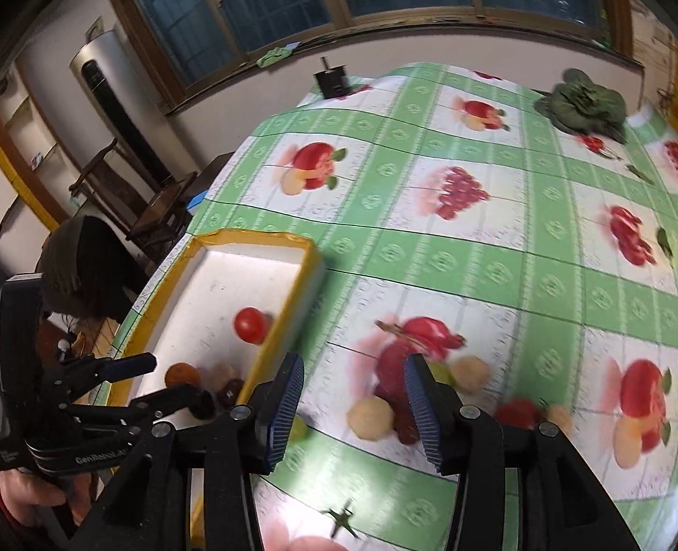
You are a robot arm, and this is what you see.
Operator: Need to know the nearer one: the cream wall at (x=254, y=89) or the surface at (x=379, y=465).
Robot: the surface at (x=379, y=465)
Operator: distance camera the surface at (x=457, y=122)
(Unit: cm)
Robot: approximately 34.2 centimetres
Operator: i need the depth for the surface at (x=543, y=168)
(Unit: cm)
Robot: approximately 25.6 centimetres
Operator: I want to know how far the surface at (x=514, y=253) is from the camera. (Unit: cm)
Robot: approximately 21.0 centimetres
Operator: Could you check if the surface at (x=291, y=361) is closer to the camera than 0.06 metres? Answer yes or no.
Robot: no
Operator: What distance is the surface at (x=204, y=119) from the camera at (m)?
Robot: approximately 1.468 metres
